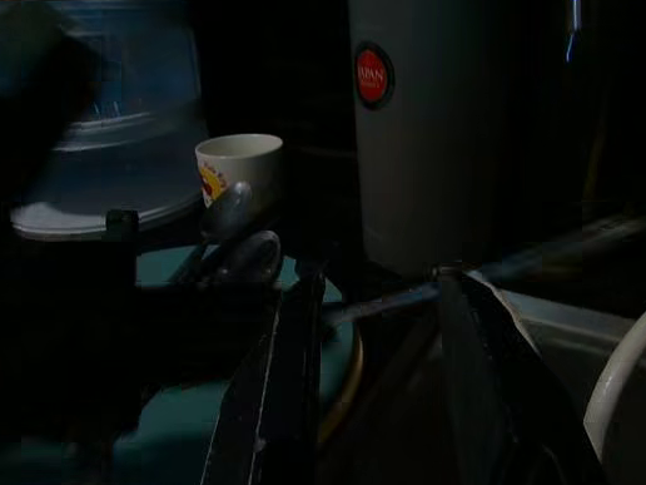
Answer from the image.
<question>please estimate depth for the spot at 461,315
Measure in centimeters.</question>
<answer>9.2 centimeters</answer>
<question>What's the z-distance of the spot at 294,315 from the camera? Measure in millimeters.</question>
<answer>89 millimeters</answer>
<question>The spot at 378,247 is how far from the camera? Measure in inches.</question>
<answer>17.0 inches</answer>
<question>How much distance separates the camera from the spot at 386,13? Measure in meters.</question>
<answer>0.337 meters</answer>
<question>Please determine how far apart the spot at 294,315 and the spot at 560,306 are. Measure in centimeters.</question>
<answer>36.6 centimeters</answer>
